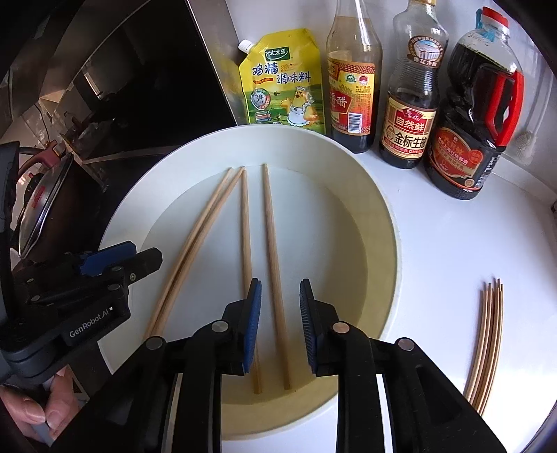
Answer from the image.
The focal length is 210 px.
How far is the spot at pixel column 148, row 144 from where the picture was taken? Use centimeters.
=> 37.7 centimeters
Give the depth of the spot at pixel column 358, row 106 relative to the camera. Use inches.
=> 8.0 inches
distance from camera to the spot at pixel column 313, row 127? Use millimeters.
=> 288 millimeters
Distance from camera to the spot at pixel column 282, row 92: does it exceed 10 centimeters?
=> yes
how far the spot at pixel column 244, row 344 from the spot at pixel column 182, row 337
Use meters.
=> 0.139 meters
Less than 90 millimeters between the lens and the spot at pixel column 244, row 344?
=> yes
